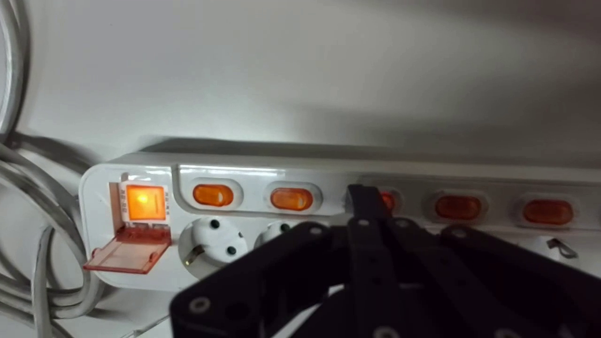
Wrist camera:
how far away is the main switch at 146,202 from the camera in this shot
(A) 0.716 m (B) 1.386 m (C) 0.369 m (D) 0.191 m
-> D
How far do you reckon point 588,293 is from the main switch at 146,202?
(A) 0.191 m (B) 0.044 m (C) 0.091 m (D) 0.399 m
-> A
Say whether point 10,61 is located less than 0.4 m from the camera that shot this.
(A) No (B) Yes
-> B
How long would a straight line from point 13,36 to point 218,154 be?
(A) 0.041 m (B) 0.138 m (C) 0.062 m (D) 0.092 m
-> B
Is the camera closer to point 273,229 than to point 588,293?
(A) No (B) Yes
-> A
